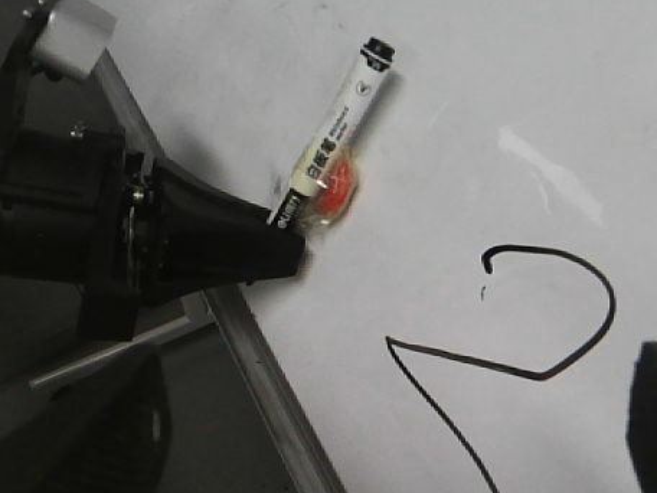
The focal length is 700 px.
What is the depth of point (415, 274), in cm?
30.8
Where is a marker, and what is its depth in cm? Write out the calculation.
Pixel: (356, 94)
Opposite edges: (282, 228), (386, 44)
Size in pixels = √((386 - 282)² + (228 - 44)²) = 211 px
Real size ≈ 9.8 cm
Depth = focal length × real size / size in pixels = 700 × 9.8 / 211 = 32.5 cm
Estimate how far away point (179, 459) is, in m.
1.250
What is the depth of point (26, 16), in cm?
26.6
